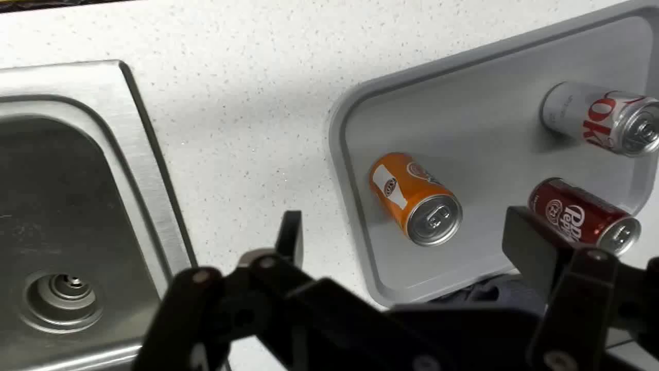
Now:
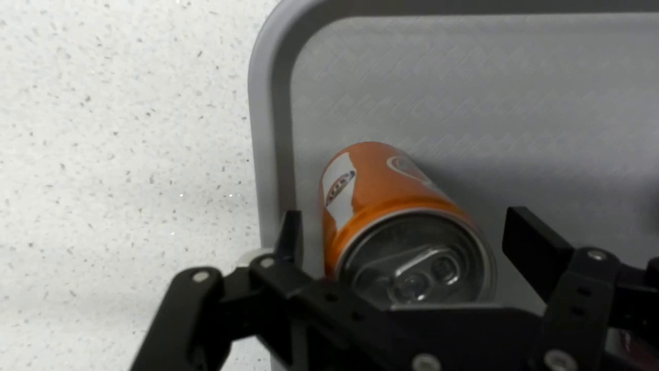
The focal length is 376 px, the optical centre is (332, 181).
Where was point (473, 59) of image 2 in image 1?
[431, 100]
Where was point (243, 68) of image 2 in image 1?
[320, 136]
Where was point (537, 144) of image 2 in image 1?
[470, 129]
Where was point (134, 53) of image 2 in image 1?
[266, 145]
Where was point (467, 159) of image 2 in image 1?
[438, 146]
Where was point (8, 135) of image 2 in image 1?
[211, 201]
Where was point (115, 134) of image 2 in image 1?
[263, 185]
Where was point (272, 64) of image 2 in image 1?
[339, 135]
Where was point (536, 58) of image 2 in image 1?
[461, 90]
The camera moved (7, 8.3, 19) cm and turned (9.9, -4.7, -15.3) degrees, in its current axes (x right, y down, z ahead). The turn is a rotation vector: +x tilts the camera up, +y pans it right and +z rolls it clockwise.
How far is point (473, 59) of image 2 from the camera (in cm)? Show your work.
Same point in image 1: (431, 100)
Lens distortion: small
Without the rotation = (431, 100) rotated by (-9.9, 4.7, 15.3) degrees = (472, 197)
Disparity in y = 197 - 59 = 138 px
Pixels from centre = 197 - 181 = 16 px
Depth = (focal length * move down - pixels from centre * move ahead) / disparity = (376 * 8.3 - 16 * 19) / 138 = (3120.8 - 304) / 138 = 2816.8 / 138 = 20.4 cm
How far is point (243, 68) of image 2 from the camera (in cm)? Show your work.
Same point in image 1: (320, 136)
Lens distortion: small
Without the rotation = (320, 136) rotated by (-9.9, 4.7, 15.3) degrees = (354, 203)
Disparity in y = 203 - 68 = 135 px
Pixels from centre = 203 - 181 = 22 px
Depth = (focal length * move down - pixels from centre * move ahead) / disparity = (376 * 8.3 - 22 * 19) / 135 = (3120.8 - 418) / 135 = 2702.8 / 135 = 20.0 cm
